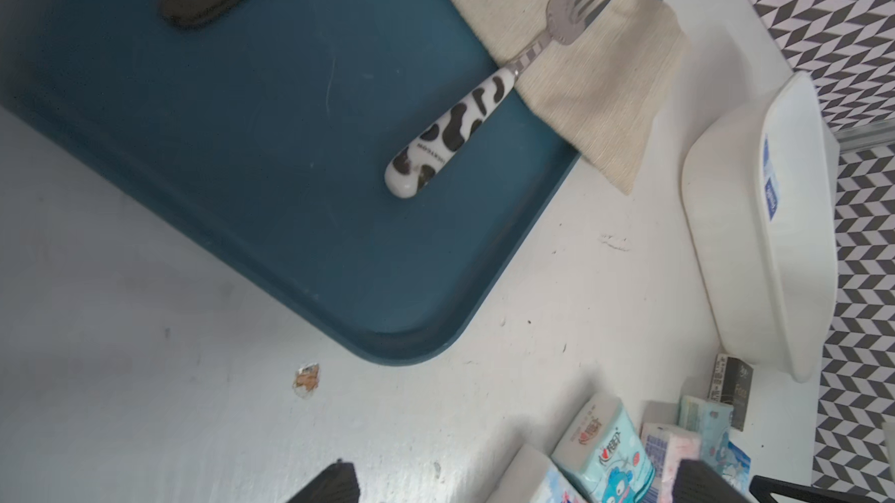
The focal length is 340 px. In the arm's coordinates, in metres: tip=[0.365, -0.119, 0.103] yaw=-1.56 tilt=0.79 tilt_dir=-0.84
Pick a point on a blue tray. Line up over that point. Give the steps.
Blue tray: at (247, 122)
Going straight down, the gripper lands at: (390, 390)
Error right in the image ≈ -0.055 m
Error up in the image ≈ 0.103 m
Image right, in the arm's axes = (cos(yaw), sin(yaw)) = (cos(-1.56), sin(-1.56)) = (0.011, -1.000)
Image up, in the arm's axes = (-sin(yaw), cos(yaw)) = (1.000, 0.011)
Move = error right · image right + error up · image up = -0.055 · (0.011, -1.000) + 0.103 · (1.000, 0.011) = (0.102, 0.056) m
Target = tip + move = (0.365, -0.119) + (0.102, 0.056) = (0.467, -0.063) m
Distance to move = √(0.102² + 0.056²) = 0.116 m
Already lined up (within 0.02 m)? 0.116 ≥ 0.02, so no
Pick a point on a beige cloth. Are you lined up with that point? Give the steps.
Beige cloth: at (593, 86)
Going straight down, the gripper lands at: (390, 390)
Error right in the image ≈ 0.113 m
Error up in the image ≈ 0.157 m
Image right, in the arm's axes = (cos(yaw), sin(yaw)) = (cos(-1.56), sin(-1.56)) = (0.011, -1.000)
Image up, in the arm's axes = (-sin(yaw), cos(yaw)) = (1.000, 0.011)
Move = error right · image right + error up · image up = 0.113 · (0.011, -1.000) + 0.157 · (1.000, 0.011) = (0.158, -0.111) m
Target = tip + move = (0.365, -0.119) + (0.158, -0.111) = (0.523, -0.230) m
Distance to move = √(0.158² + (-0.111)²) = 0.193 m
Lined up (within 0.02 m)? 0.193 ≥ 0.02, so no
